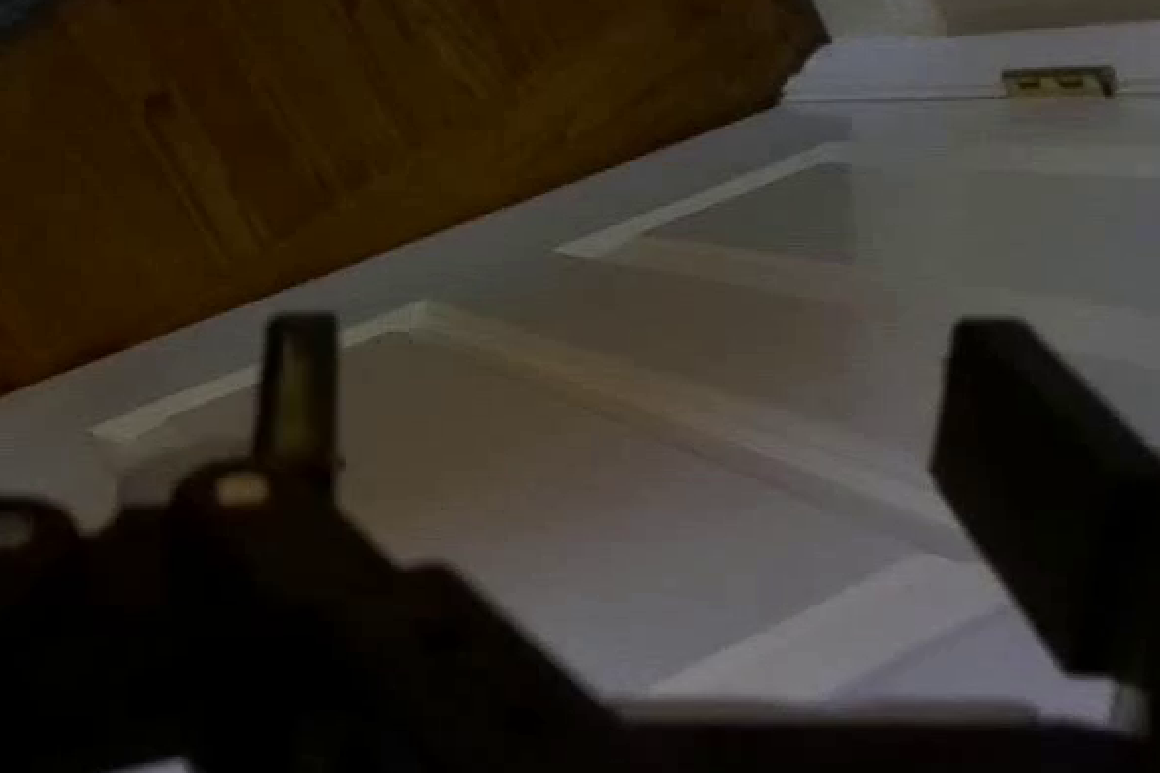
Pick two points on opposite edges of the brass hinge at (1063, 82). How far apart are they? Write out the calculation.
Physical size ~ 8.9 cm
Edge pixels: (1000, 82), (1117, 82)
Size in the image = 1117 - 1000 = 117 px
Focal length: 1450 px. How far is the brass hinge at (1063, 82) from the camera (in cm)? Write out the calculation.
Depth = focal length * physical size / size in the image = 1450 * 8.9 / 117 = 110.3 cm
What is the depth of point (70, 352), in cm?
118.5
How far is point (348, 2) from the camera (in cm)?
123.5
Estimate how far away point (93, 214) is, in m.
1.179
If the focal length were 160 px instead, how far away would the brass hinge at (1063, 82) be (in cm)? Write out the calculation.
Depth = focal length * physical size / size in the image = 160 * 8.9 / 117 = 12.2 cm
